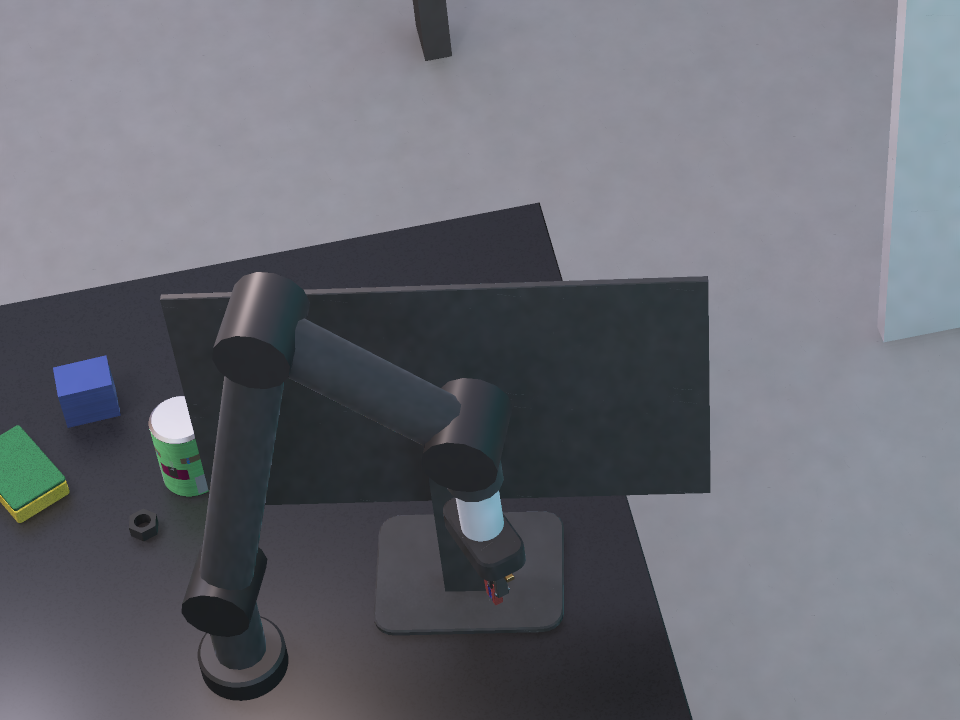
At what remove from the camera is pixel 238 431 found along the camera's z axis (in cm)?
249.0

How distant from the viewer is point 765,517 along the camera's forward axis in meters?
3.784

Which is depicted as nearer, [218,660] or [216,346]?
[216,346]

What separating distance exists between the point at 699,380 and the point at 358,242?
0.780m

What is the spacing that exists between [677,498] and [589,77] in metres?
0.962

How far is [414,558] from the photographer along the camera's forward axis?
2.943 metres

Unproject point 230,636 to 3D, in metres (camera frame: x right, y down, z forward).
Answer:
(-0.274, 0.304, 2.754)

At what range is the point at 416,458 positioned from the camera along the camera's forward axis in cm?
276.5

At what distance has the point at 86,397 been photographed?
3098mm

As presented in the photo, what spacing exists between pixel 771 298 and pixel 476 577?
52.36 inches

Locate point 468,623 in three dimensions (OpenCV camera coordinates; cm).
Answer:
(-1.3, 30.3, 287.5)

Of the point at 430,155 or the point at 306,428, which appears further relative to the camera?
the point at 430,155

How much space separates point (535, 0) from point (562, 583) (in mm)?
1934

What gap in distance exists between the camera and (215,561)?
2.674 metres

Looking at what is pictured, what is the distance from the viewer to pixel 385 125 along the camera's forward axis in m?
4.415

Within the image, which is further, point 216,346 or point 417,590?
point 417,590

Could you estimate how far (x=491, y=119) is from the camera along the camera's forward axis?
14.449 ft
